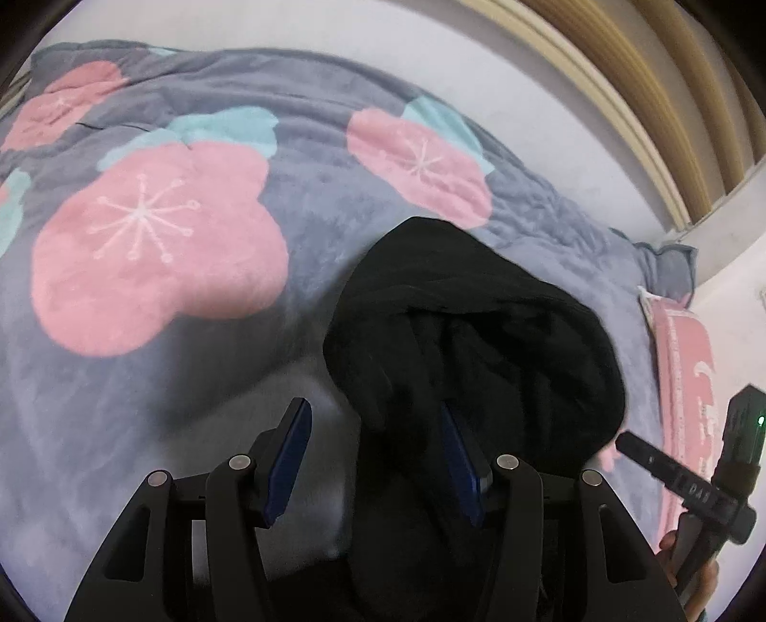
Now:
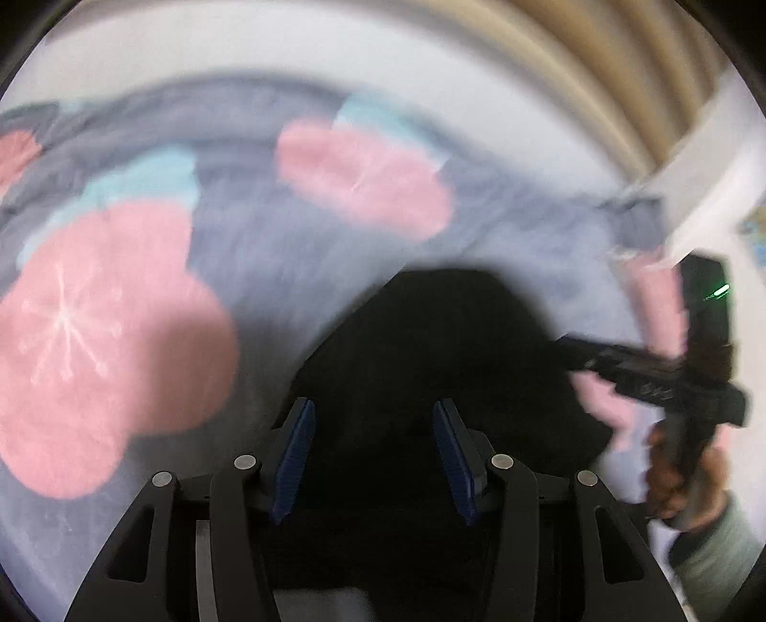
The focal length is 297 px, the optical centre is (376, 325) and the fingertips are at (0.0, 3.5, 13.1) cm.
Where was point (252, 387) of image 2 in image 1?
[292, 303]
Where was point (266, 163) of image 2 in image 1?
[339, 134]
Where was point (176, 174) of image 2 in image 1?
[259, 127]
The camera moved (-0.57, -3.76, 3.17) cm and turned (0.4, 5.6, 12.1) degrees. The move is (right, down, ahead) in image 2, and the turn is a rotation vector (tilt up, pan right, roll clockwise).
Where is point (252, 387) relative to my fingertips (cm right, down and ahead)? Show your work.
Same point in image 1: (292, 303)
Lens distortion: too large to triangulate
Estimated depth ≈ 16.0 cm
Right of the camera ≈ -7.2 cm
Down from the camera ≈ 3.6 cm
From the fingertips = (right, down, depth) - fingertips = (-7.2, 3.6, 16.0) - (0.0, 3.5, 13.1) = (-7.2, 0.1, 2.9) cm
Between the fingers? no
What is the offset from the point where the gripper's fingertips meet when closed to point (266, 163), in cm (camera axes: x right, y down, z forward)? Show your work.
Same point in image 1: (339, 134)
Lens distortion: too large to triangulate
Estimated depth ≈ 24.0 cm
Right of the camera ≈ -10.6 cm
Down from the camera ≈ -15.6 cm
From the fingertips = (right, down, depth) - fingertips = (-10.6, -15.6, 24.0) - (0.0, 3.5, 13.1) = (-10.6, -19.1, 10.9) cm
Between the fingers? no
